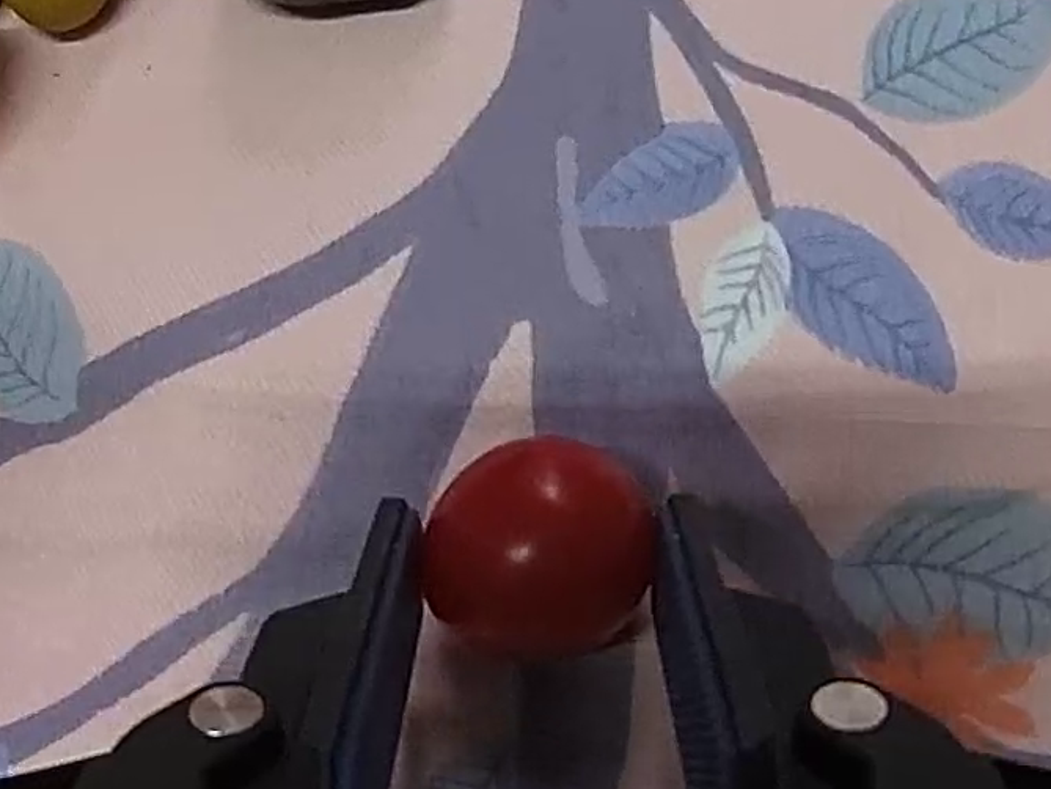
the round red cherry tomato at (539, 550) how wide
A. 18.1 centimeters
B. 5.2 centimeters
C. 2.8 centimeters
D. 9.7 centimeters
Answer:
C
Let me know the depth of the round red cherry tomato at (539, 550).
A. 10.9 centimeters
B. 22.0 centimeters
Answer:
A
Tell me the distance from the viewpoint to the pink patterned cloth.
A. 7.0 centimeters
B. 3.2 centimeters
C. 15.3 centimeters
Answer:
C
